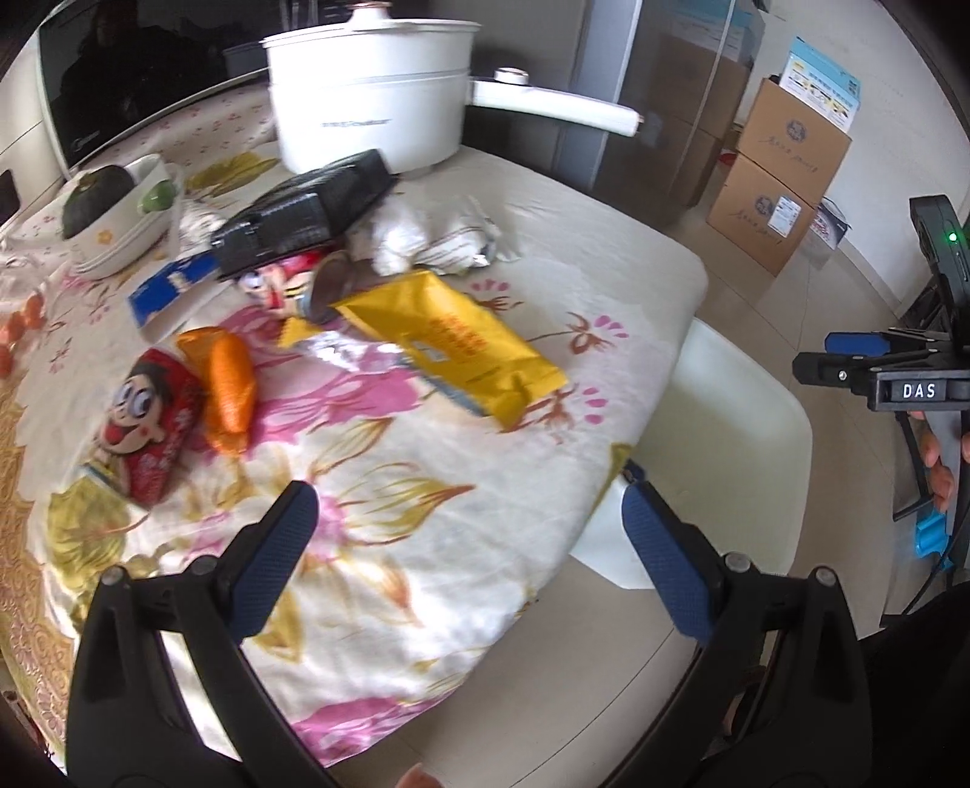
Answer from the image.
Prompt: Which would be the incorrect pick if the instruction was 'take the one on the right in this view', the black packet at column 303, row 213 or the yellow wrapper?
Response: The black packet.

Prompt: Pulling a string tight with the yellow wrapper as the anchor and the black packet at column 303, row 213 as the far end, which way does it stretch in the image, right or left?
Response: Left.

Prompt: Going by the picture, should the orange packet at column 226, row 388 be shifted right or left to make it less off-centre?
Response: Right.

